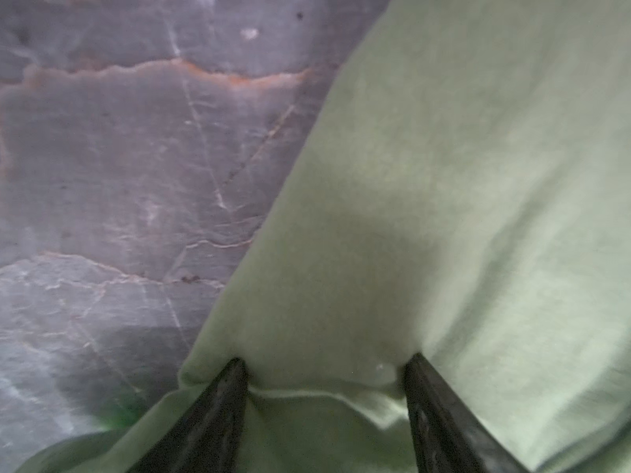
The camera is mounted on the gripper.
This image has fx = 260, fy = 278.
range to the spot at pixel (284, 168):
0.074 meters
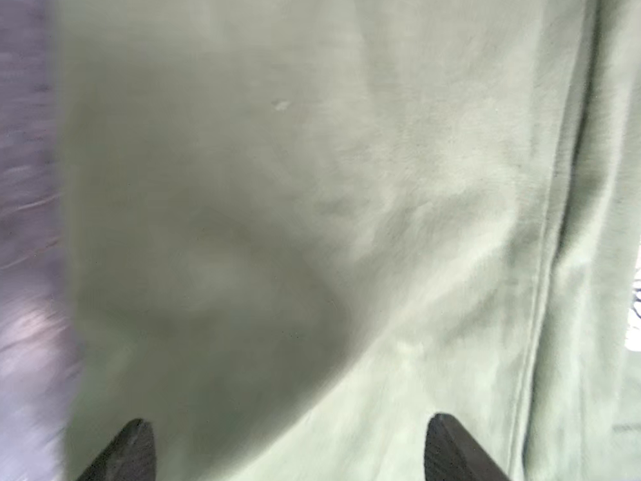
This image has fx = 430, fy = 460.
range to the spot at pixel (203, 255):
0.114 meters
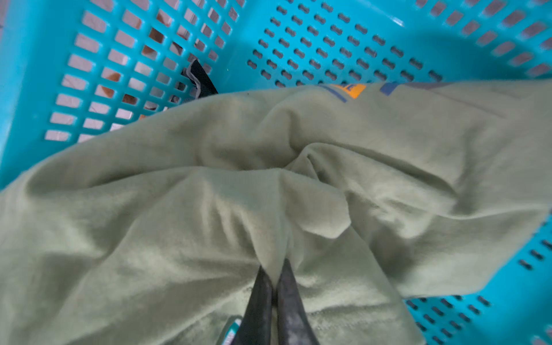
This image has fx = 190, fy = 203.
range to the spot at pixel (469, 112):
0.094 meters
